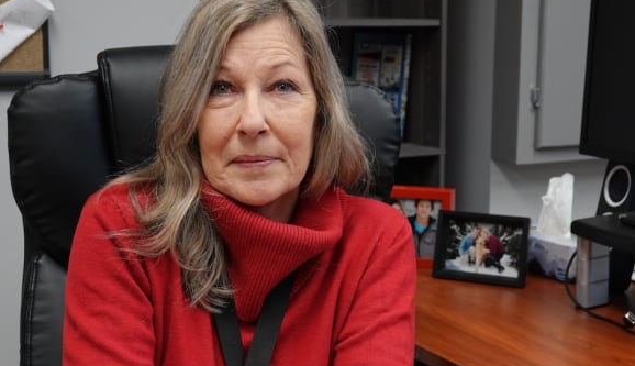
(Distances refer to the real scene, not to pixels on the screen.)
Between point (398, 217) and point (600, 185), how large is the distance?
1698 mm

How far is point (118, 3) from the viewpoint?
90.8 inches

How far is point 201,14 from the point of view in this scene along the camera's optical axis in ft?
4.35

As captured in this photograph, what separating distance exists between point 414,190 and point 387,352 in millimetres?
903

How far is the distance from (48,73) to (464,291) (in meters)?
1.08

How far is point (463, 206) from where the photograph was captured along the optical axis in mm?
2942

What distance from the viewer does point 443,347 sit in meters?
1.64

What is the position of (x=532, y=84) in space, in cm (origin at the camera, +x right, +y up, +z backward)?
(60, 28, -268)

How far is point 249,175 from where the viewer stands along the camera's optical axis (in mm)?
1314

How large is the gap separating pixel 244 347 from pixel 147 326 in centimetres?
14

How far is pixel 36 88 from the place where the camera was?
149cm

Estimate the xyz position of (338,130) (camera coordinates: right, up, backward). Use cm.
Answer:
(3, 8, -140)

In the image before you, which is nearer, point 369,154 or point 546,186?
point 369,154

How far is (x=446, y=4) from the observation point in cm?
277

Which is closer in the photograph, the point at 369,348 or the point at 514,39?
the point at 369,348

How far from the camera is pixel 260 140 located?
130 centimetres

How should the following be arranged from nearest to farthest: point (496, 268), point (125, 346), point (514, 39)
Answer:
point (125, 346)
point (496, 268)
point (514, 39)

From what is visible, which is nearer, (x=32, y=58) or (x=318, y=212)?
(x=318, y=212)

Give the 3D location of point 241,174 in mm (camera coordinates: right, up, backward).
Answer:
(-104, 12, -1316)

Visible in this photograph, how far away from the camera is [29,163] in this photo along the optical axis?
149 cm

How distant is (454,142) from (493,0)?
1.51 feet

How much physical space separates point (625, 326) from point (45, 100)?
1.07 meters

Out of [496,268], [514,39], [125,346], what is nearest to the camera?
[125,346]
